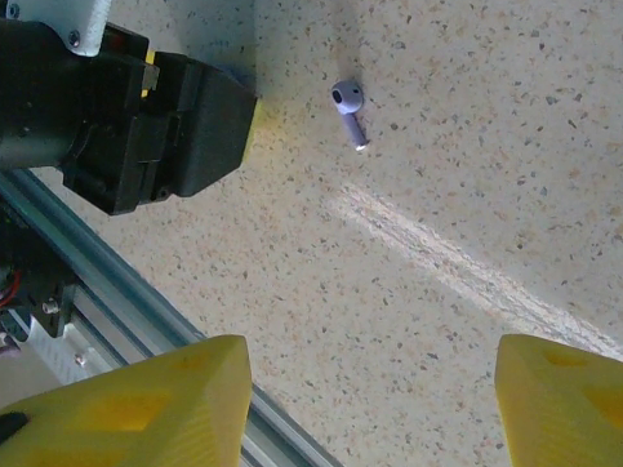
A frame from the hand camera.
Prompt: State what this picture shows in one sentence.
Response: A robot's-eye view looks down at a single earbud on a speckled tabletop, with robot hardware around the edges.

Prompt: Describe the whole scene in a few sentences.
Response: A small purple earbud lies on a pale speckled surface, with a whitish streak running across the surface toward the right. Two yellow gripper fingers reach in from the bottom corners, and a black mechanical part with a bit of yellow sits at the upper left. A metal rail runs diagonally along the lower left.

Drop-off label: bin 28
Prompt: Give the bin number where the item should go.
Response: Bin 28

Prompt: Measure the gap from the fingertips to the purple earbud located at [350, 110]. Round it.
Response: 6 inches

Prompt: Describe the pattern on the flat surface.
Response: It is pale beige with scattered small dark and brown specks.

